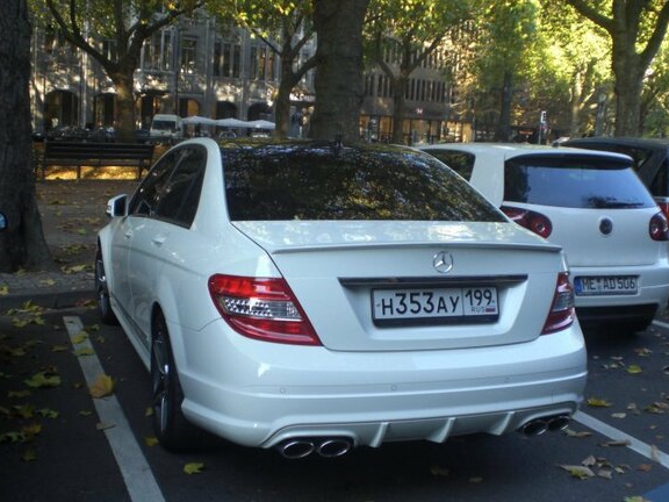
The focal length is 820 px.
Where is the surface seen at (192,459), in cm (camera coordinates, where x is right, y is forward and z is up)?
(-71, 408, -104)

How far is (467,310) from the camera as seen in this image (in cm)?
358

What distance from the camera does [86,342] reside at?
6.34m

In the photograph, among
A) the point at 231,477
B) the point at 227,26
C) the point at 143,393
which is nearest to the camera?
the point at 231,477

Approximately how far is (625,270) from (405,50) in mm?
38025

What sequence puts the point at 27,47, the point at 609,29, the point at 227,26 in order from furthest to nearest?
the point at 227,26 > the point at 609,29 > the point at 27,47

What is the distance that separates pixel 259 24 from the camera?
1324 inches

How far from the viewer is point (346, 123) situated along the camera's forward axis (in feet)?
34.3

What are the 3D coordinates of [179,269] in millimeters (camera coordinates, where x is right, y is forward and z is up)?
(-735, 3871, -85)

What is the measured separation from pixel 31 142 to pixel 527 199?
513cm

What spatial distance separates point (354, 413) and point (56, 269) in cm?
611

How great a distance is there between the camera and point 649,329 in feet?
24.7

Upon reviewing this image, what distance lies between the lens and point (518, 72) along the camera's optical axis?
5361 centimetres

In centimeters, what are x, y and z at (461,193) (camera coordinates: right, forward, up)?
(71, 457, 32)

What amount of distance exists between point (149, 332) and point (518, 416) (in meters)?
1.99

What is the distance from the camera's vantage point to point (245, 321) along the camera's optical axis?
3334 mm

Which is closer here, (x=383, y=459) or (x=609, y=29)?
(x=383, y=459)

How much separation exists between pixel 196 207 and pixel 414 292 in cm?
128

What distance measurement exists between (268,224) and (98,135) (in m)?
45.7

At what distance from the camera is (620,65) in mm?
20536

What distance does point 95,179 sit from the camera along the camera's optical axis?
64.9 ft

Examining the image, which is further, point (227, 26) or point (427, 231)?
point (227, 26)

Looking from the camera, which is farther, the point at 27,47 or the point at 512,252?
the point at 27,47
